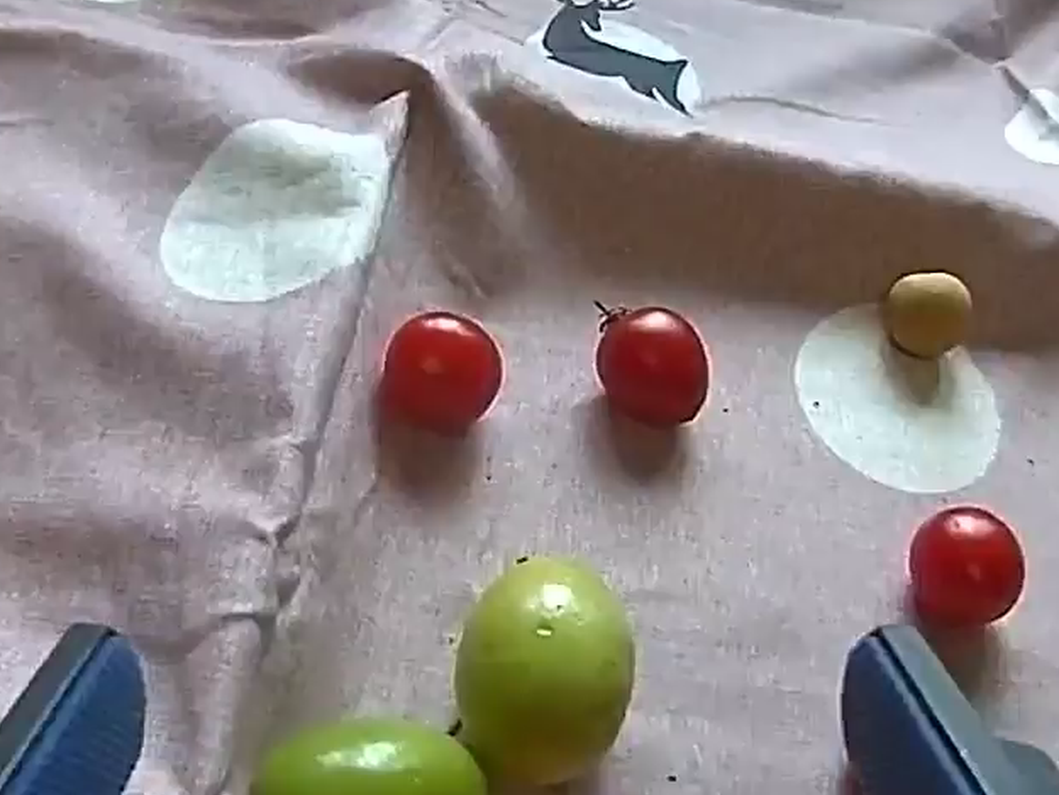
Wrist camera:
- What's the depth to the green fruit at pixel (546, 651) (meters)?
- 0.18 meters.
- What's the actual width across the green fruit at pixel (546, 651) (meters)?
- 0.03 meters.
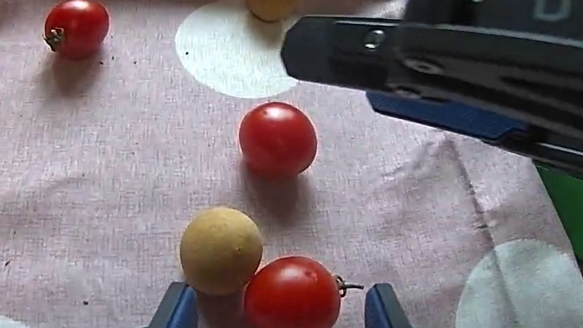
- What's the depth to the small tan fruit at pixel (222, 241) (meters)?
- 0.13 meters.
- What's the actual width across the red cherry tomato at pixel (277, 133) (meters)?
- 0.03 meters.
